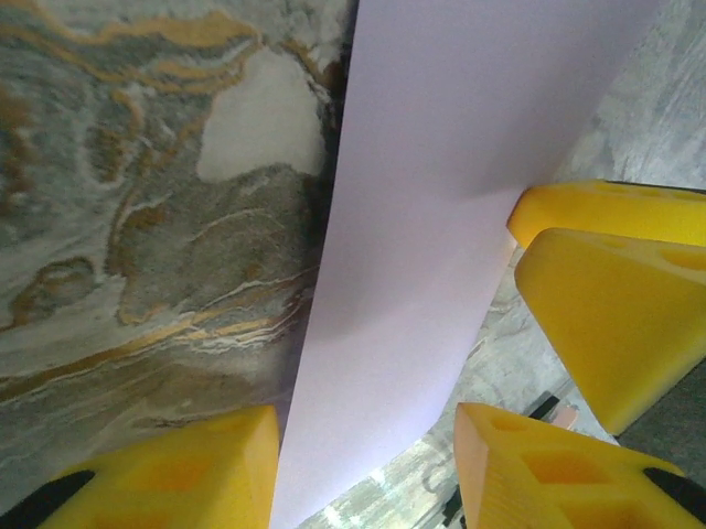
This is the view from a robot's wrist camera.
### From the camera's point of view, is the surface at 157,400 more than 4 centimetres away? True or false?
true

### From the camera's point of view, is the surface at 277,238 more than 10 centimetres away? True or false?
false

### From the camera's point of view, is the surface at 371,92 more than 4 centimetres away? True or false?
true

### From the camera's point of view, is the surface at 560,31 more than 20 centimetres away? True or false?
false

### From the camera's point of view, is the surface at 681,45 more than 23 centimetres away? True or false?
false

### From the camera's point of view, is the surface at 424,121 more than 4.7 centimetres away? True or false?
true

